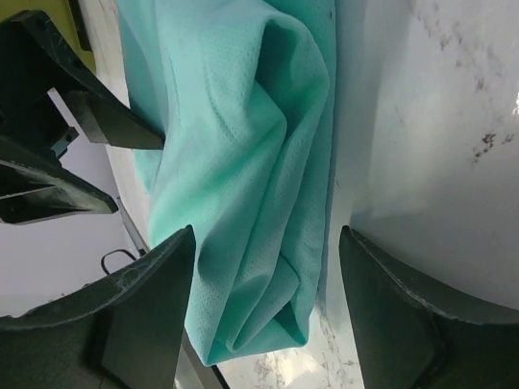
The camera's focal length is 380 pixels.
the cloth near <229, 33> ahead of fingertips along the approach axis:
0.9 inches
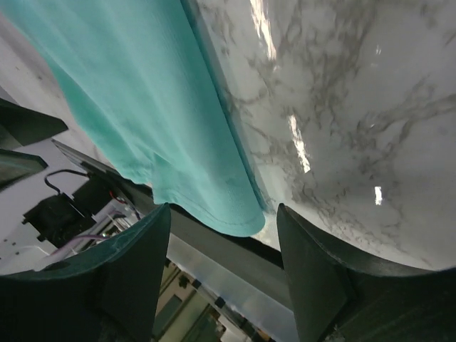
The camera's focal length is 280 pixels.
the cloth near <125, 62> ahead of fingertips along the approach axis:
2.2 inches
